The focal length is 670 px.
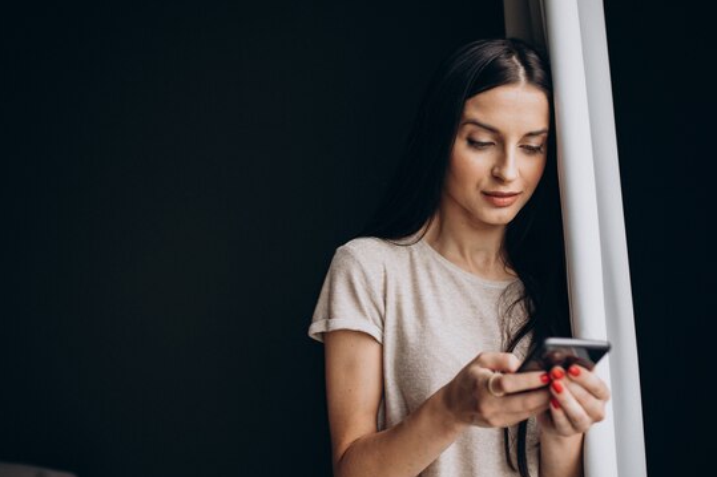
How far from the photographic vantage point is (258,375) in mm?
1583

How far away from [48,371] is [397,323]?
1.07 metres

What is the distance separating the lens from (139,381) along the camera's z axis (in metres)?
1.65

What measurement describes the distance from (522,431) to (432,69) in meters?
0.80

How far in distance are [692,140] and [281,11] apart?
940 millimetres

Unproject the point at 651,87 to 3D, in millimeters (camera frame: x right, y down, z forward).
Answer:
(478, -247, 1089)

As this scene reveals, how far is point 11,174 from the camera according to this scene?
171cm

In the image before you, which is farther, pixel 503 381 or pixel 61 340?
pixel 61 340

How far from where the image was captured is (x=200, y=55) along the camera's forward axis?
1.58 m

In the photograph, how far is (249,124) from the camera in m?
1.56

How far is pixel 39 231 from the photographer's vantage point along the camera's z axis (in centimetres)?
170

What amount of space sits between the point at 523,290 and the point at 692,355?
275 millimetres

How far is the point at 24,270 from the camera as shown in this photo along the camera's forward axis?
1.71m

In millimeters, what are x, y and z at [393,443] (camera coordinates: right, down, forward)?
(50, 299, 967)

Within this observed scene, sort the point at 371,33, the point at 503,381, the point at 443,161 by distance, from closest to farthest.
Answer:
1. the point at 503,381
2. the point at 443,161
3. the point at 371,33

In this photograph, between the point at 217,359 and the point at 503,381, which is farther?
the point at 217,359

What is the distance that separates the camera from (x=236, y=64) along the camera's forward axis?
1564 millimetres

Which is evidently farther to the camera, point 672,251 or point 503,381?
point 672,251

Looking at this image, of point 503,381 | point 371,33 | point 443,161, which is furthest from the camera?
point 371,33

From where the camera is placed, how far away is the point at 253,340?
1578 millimetres

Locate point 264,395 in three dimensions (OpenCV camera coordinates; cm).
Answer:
(-22, 37, 158)

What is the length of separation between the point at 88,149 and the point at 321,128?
598 millimetres

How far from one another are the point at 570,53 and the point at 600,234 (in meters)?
0.26
